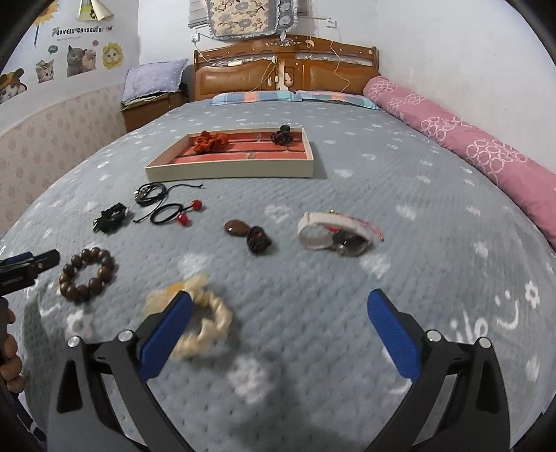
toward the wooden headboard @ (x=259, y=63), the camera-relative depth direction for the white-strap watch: farther
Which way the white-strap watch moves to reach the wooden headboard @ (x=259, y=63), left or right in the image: left.
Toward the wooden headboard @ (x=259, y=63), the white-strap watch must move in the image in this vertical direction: up.
